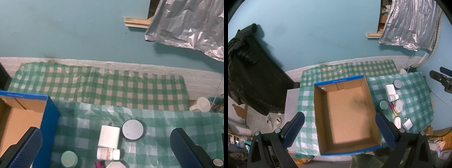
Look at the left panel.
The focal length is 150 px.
Question: Does the round puck at column 133, row 129 stretch wider than 86 millimeters? (Y/N)
Answer: N

Question: If you measured straight from the round jar at column 69, row 159 to the square case at column 110, row 136 with a ruler, what would you get? (in mm) A rough figure will do. Number only.
Answer: 122

Question: Compare the round jar at column 69, row 159 with the round puck at column 133, row 129: which one is closer to the camera?
Answer: round jar

